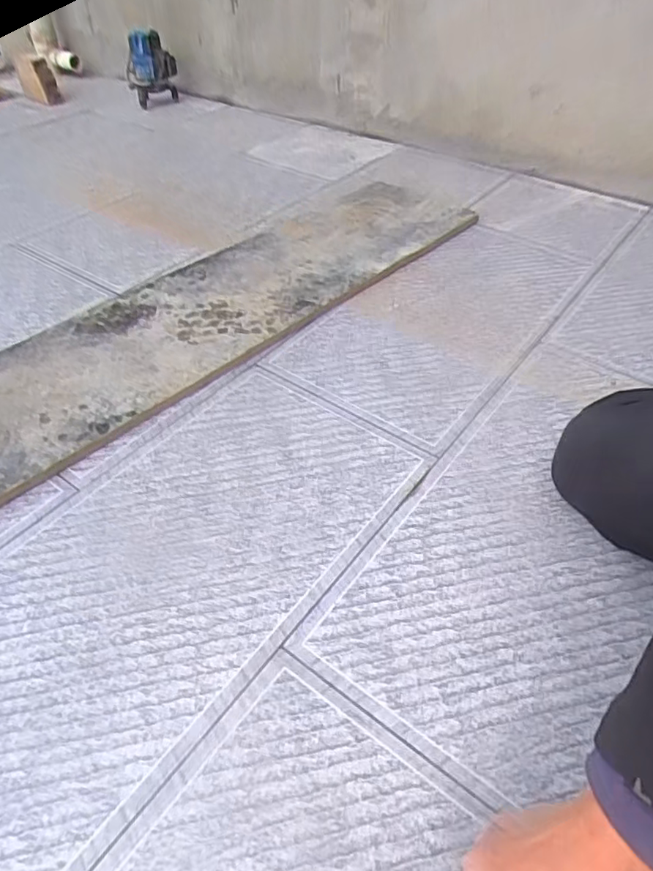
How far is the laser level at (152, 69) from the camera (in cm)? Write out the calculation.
Endpoints: (143, 29), (146, 109)
Physical size ≈ 22.4 cm
Apparent size = sqrt((146 - 143)^2 + (109 - 29)^2) = 80 px
Focal length ≈ 580 px
Depth = focal length * physical size / apparent size = 580 * 22.4 / 80 = 162.4 cm
